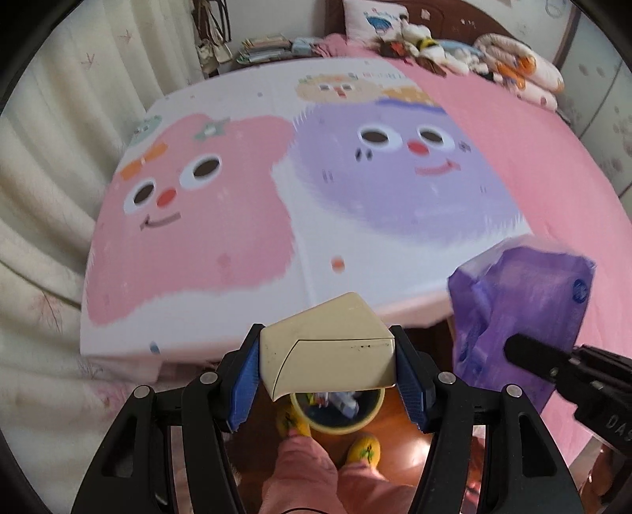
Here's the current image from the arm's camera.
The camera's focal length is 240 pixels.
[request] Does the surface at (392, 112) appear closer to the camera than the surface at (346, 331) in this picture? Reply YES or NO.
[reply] NO
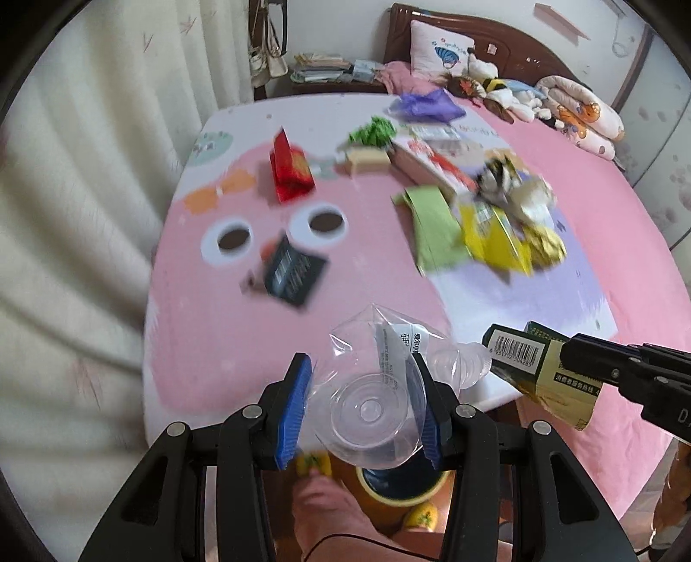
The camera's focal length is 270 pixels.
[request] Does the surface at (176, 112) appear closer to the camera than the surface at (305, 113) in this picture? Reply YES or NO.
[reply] YES
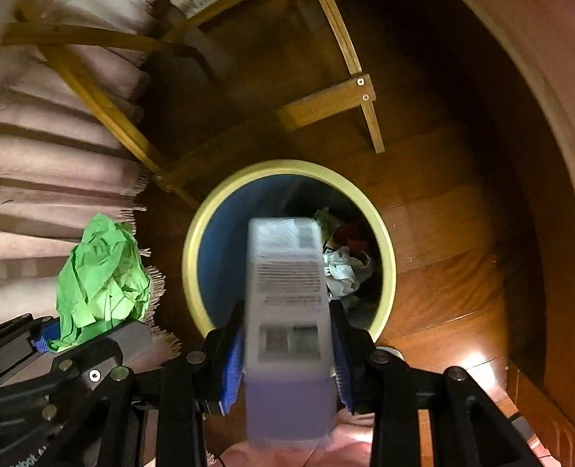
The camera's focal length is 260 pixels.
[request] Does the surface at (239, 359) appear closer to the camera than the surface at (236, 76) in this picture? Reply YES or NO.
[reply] YES
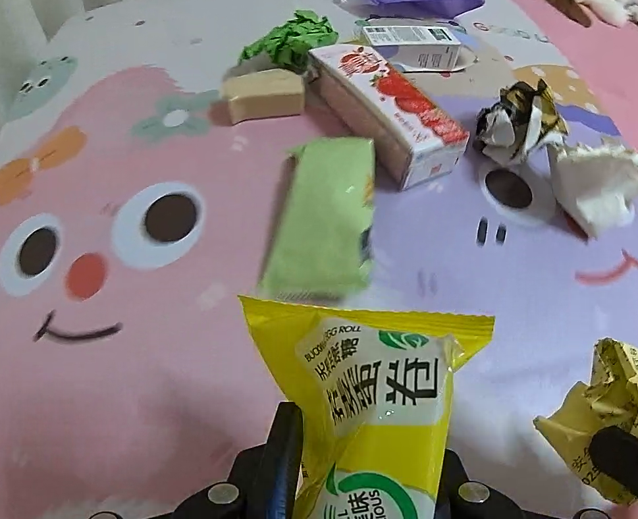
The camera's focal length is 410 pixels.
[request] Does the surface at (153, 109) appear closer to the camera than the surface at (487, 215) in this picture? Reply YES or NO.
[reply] NO
